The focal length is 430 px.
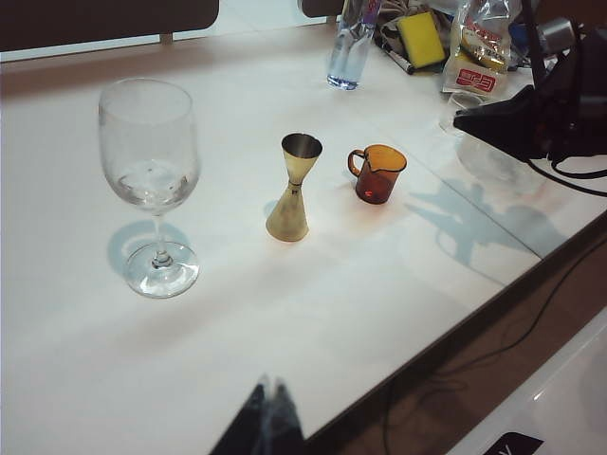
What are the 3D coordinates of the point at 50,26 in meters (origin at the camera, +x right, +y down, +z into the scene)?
(-0.394, -0.306, 0.650)

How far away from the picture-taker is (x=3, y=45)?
628 millimetres

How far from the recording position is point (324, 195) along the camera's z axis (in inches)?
23.24

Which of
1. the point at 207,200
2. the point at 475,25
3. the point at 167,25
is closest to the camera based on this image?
the point at 207,200

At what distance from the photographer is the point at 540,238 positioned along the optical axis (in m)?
0.614

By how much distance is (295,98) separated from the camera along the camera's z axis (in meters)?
0.753

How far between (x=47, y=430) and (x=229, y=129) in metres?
0.451

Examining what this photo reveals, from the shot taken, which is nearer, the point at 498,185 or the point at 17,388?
the point at 17,388

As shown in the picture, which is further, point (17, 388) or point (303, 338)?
point (303, 338)

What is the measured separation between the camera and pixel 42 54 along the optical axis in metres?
0.695

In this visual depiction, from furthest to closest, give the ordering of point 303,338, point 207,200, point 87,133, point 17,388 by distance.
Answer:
point 87,133 > point 207,200 > point 303,338 > point 17,388

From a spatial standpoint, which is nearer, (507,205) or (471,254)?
(471,254)

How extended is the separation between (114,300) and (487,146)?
0.555 metres

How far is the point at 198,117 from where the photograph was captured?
25.99 inches

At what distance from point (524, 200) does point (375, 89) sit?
0.345 metres

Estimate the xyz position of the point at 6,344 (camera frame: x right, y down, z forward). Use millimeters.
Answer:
(-267, 101, 377)

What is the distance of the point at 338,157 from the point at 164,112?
1.146ft

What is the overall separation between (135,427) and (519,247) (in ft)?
1.665

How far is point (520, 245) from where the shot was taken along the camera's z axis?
596 mm

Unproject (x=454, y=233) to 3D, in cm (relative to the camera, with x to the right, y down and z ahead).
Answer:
(19.5, 0.7, 58.7)

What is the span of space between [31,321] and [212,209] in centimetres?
22.1

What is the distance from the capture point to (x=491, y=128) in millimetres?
453

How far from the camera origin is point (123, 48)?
0.756 m
